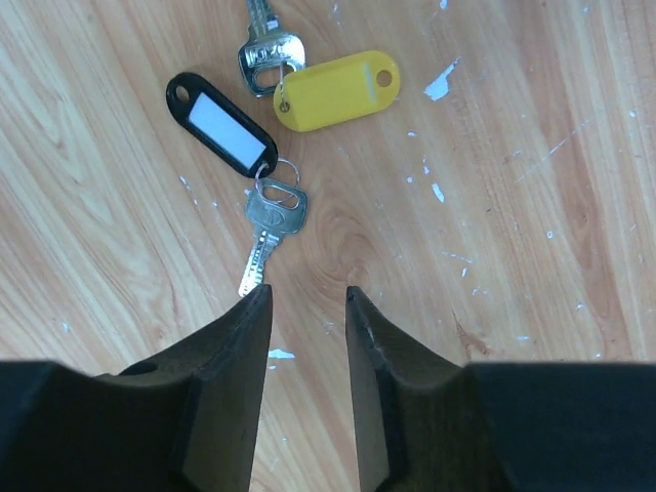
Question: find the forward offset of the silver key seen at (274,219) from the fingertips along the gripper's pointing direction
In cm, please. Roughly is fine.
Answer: That'd be 3 cm.

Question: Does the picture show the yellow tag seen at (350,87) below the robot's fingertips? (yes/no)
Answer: No.

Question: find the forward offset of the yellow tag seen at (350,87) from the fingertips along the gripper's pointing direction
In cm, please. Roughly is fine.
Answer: That'd be 6 cm.

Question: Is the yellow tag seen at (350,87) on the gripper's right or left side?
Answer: The yellow tag seen at (350,87)? right.

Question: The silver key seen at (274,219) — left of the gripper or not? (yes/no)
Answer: Yes.

